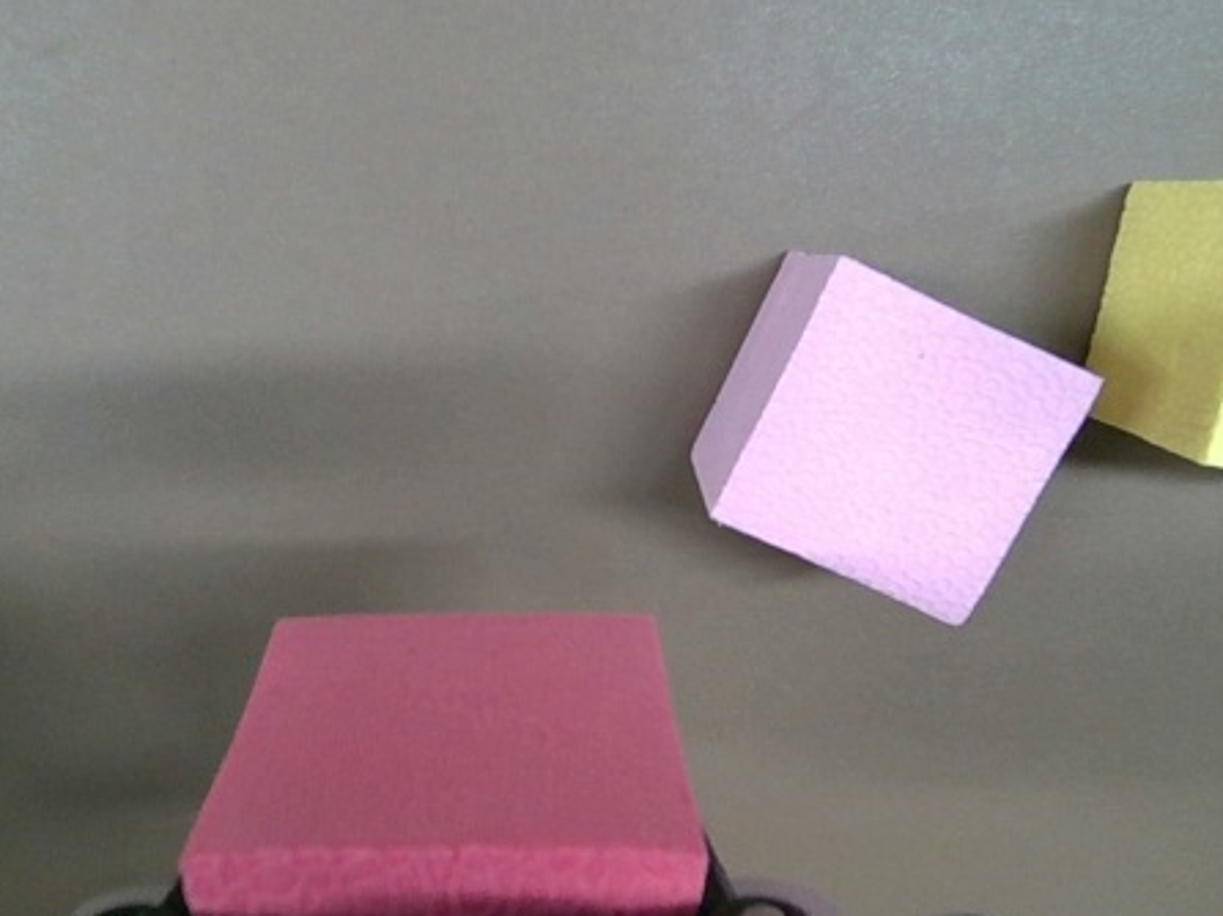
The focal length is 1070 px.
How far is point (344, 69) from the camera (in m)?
0.269
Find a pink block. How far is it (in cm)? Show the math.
Pixel: (887, 437)
Opposite edges: (826, 566), (948, 308)
Span in the image = √((948 - 826)² + (566 - 308)²) = 285 px
Physical span ≈ 5.8 cm
Distance = focal length × physical span / span in the image = 1070 × 5.8 / 285 = 21.8 cm
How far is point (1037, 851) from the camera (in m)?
0.302
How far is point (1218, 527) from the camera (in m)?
0.279
